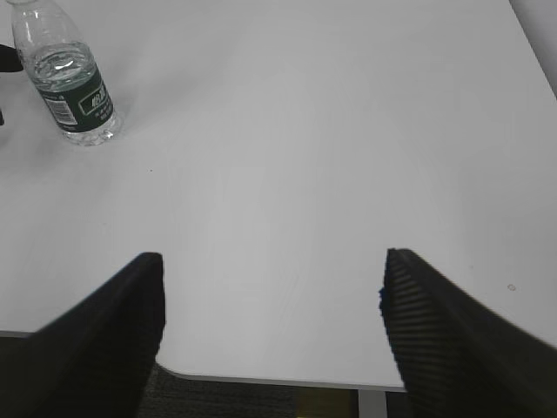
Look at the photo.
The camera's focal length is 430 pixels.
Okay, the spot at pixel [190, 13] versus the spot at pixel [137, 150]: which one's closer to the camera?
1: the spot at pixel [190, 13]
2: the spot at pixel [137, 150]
2
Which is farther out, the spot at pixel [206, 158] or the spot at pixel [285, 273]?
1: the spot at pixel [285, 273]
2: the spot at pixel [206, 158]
2
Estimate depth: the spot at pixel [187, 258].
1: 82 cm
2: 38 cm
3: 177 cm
2
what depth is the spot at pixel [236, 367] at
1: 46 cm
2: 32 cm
2
